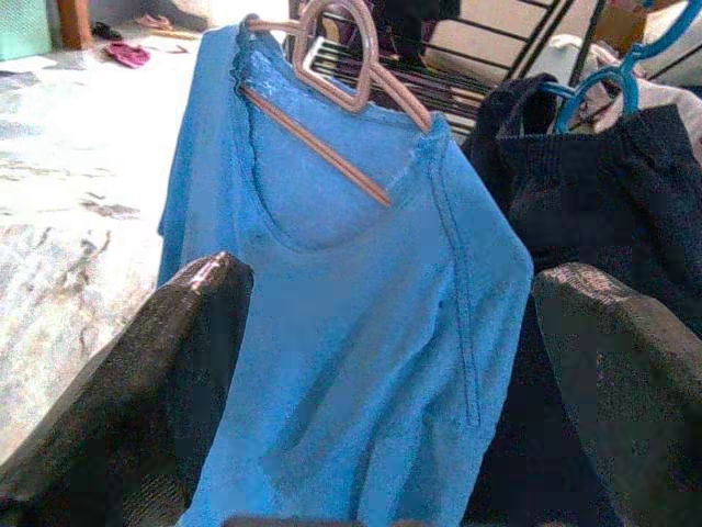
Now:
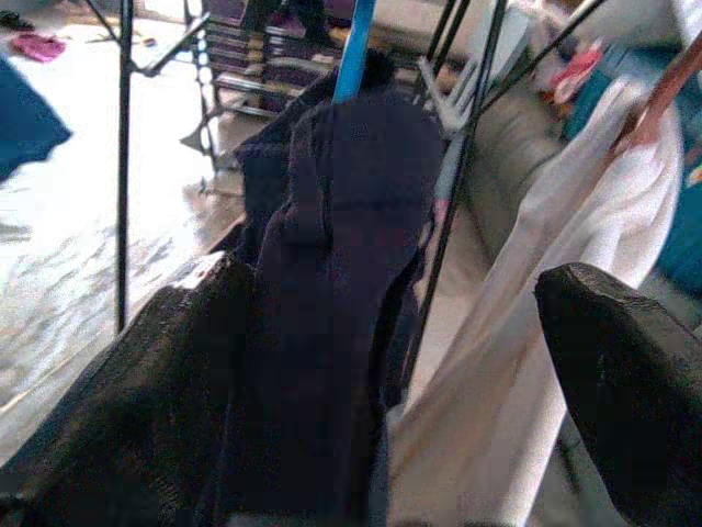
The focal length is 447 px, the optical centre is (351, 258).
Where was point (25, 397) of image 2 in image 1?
hidden
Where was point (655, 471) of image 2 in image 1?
on the gripper
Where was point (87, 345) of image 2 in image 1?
hidden
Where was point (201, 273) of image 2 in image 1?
on the gripper
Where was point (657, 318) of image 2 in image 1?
on the gripper
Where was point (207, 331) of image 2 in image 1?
on the gripper
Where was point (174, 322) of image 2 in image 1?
on the gripper
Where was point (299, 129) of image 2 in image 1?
moved
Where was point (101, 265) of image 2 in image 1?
hidden
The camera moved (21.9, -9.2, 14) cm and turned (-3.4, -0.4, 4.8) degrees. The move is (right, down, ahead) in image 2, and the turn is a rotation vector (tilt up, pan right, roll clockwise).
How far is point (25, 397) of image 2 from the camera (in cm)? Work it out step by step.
In image 1: hidden, so can't triangulate
Depth by eye: about 81.9 cm
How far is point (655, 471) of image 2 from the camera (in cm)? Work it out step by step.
In image 1: it moves with the camera, so can't triangulate
Depth by eye: about 6.5 cm
